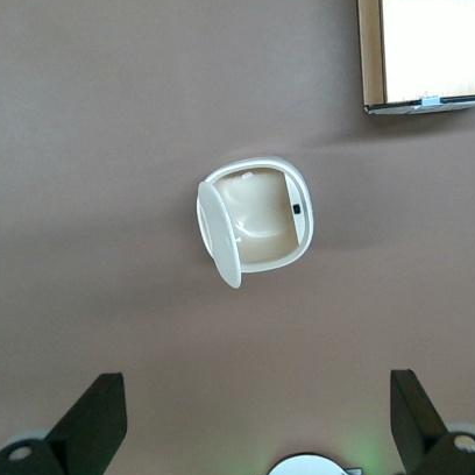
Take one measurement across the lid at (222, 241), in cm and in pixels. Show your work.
Actual size ≈ 12.9 cm
Opposite edges: (204, 181), (236, 287)
Size in pixels = √((236 − 204)² + (287 − 181)²) = 111 px
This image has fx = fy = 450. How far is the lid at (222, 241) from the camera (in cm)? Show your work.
Distance from the camera = focal length × actual size / size in pixels = 450 × 12.9 / 111 = 52.3 cm
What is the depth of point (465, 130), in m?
0.639
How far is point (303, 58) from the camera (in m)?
0.622
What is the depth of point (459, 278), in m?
0.683
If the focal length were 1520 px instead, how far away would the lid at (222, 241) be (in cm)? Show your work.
Distance from the camera = focal length × actual size / size in pixels = 1520 × 12.9 / 111 = 176.6 cm
